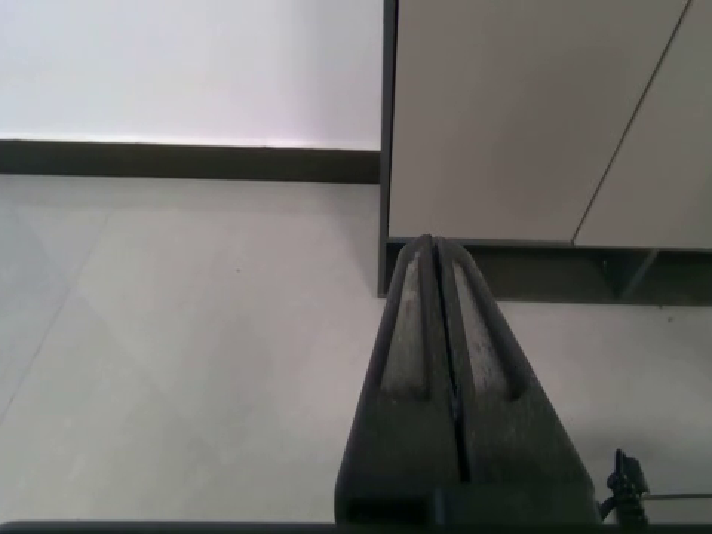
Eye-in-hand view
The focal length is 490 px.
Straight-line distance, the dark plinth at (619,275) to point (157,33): 60.2 cm.
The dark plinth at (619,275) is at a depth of 55.6 cm.
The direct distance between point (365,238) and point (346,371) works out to 19.5 cm.
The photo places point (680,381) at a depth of 50.6 cm.
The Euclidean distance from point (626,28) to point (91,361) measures 57.2 cm.
